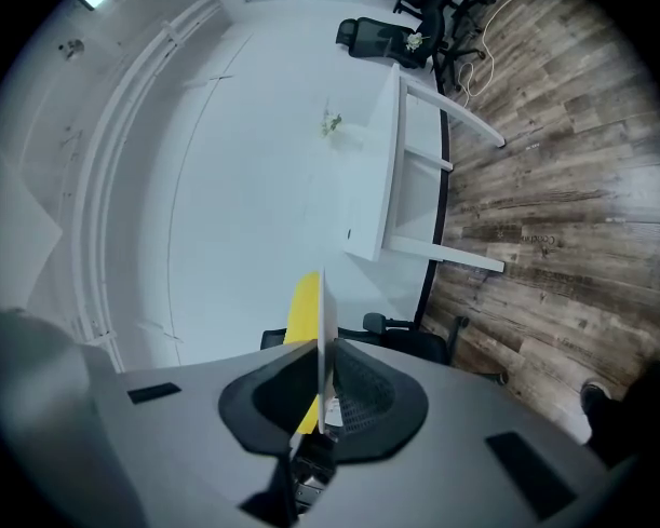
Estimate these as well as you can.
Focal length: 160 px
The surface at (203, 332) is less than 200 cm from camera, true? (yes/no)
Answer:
yes
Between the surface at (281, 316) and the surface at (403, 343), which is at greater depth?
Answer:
the surface at (281, 316)
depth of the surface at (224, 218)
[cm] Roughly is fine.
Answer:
103 cm
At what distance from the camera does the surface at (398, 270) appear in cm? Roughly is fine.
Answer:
120 cm
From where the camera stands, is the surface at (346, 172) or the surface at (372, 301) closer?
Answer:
the surface at (346, 172)
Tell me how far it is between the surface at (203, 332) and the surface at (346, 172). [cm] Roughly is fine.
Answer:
173 cm
